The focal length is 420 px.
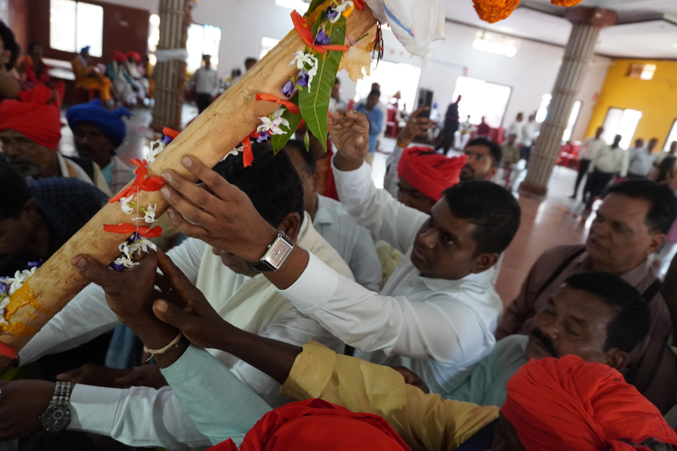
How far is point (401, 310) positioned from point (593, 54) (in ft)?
38.8

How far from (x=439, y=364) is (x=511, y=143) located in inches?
365

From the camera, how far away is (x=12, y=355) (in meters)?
0.91

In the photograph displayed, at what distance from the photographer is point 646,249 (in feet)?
6.99

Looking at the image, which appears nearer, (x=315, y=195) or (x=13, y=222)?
(x=13, y=222)

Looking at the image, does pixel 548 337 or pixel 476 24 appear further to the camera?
pixel 476 24

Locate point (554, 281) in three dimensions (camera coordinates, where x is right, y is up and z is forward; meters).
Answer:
(1.17, -0.30, 2.31)

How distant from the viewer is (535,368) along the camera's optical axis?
1003 mm

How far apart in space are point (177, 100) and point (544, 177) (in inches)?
336

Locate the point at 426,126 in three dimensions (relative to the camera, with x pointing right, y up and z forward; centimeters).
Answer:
(56, 63, 270)

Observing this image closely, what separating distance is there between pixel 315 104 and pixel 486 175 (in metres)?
3.19

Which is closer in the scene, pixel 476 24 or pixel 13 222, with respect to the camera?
pixel 13 222

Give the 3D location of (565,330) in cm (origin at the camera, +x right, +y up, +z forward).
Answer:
(80, -37, 150)

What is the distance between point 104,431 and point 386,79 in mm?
17203

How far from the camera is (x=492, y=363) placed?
166 cm

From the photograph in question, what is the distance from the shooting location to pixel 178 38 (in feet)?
26.0

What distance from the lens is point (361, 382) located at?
42.5 inches

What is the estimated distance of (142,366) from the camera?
1.34 metres

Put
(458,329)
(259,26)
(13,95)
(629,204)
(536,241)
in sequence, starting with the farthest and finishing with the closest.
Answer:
1. (259,26)
2. (536,241)
3. (13,95)
4. (629,204)
5. (458,329)

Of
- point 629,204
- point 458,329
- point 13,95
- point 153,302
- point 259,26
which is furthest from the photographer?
point 259,26

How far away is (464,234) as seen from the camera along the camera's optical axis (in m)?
1.63

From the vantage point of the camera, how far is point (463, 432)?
3.71ft

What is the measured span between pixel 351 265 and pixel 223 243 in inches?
57.5
